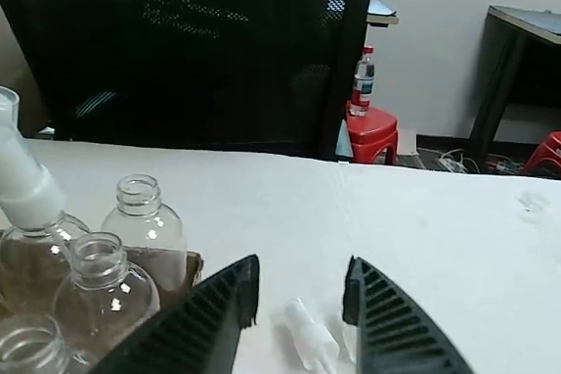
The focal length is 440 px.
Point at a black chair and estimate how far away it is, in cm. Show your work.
Pixel: (208, 54)
Edges: (27, 63), (356, 63)
Span in the image = 356 − 27 = 329 px
Physical span ≈ 40.7 cm
Depth = focal length × physical span ÷ span in the image = 440 × 40.7 ÷ 329 = 54.4 cm
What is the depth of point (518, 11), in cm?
147.0
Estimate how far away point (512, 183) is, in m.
0.454
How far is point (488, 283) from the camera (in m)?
0.326
